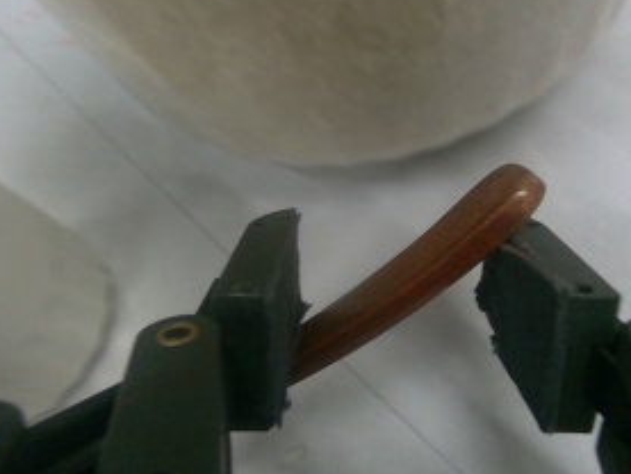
Prompt: What distance is the point at (351, 105) from the camera at?
Response: 10.4 cm

Prompt: Tell me the distance between the point at (351, 105) and the point at (244, 247).
Response: 3.9 cm

Prompt: Is the distance from the camera to the point at (420, 336) smaller than the distance from the camera to the point at (283, 17)? Answer yes or no.
Response: No

Prompt: What's the camera's distance to the point at (92, 153)?
Response: 18.7 cm

Prompt: please estimate depth for the point at (244, 247)
Response: 8.9 cm

Prompt: How far into the scene is the point at (372, 206), counting from the camera?
Response: 14.4 cm

Prompt: Distance of the point at (92, 153) relative to the point at (420, 336)?
Response: 13.7 cm

Prompt: Calculate the distance from the point at (283, 17) to the point at (89, 377).
Response: 11.5 cm

